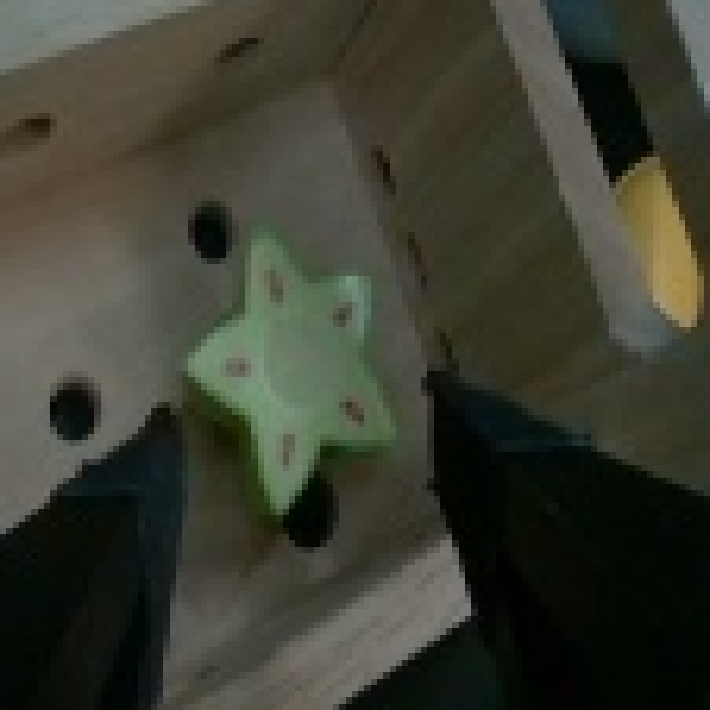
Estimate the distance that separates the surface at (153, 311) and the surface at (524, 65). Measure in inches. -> Approximately 4.7 inches
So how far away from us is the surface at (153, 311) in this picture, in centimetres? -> Approximately 28.9 centimetres
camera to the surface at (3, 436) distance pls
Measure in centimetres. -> Approximately 27.0 centimetres
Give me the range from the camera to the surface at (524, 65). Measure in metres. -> Approximately 0.246 metres
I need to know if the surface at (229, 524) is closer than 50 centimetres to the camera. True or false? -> True
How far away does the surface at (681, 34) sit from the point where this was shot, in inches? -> Approximately 7.6 inches
